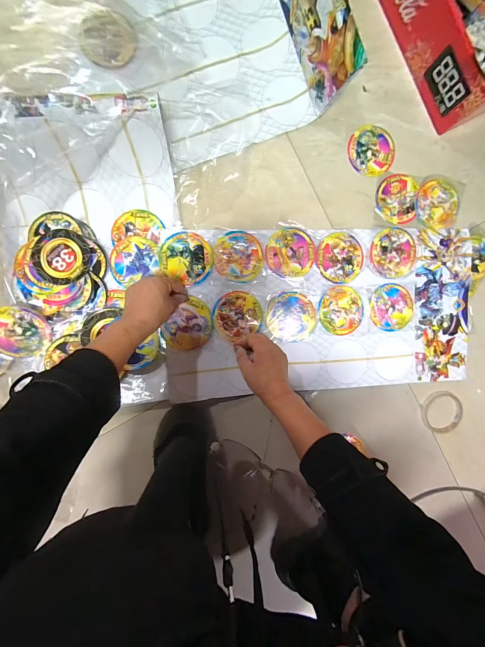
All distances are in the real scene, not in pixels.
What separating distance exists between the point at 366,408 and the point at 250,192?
0.49 metres

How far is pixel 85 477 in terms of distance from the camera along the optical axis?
0.51 metres

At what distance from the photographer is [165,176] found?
1.562 feet

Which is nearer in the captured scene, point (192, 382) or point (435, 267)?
point (192, 382)

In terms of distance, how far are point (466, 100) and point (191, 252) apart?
560mm

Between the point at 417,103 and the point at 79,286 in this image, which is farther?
the point at 417,103

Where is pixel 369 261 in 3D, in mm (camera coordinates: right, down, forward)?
(253, -124, 523)

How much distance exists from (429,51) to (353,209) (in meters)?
0.30

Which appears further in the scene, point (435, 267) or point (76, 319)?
point (435, 267)

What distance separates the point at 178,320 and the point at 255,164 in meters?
0.33

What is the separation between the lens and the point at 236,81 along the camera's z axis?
49.5cm

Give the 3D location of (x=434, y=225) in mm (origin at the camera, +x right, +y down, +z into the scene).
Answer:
(395, -201, 539)

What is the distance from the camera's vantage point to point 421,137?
1.782 ft

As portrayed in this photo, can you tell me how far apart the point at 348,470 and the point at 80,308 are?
48.9 cm

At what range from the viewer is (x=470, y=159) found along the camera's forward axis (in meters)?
0.56

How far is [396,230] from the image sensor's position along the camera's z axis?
0.53 m

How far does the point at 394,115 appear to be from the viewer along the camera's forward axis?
532 millimetres

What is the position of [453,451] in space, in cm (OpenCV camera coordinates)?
(45.8, 27.8, 56.8)

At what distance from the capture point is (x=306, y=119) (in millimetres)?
502

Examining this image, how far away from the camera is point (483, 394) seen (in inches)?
22.67

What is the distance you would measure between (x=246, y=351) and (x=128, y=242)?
29.2cm
